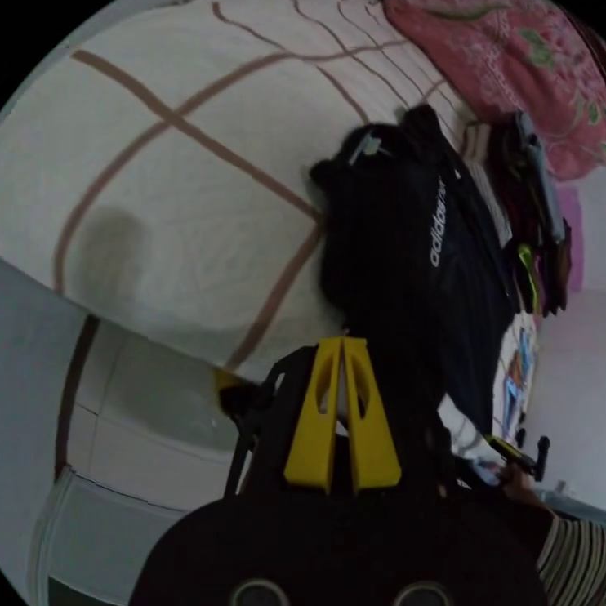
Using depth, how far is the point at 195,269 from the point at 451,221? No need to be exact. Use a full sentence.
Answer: The distance separating the point at 195,269 and the point at 451,221 is roughly 45 centimeters.
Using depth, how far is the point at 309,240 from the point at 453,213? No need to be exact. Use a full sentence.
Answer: The distance separating the point at 309,240 and the point at 453,213 is roughly 36 centimeters.
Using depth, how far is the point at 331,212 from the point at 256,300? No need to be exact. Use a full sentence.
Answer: The distance separating the point at 331,212 and the point at 256,300 is roughly 13 centimeters.
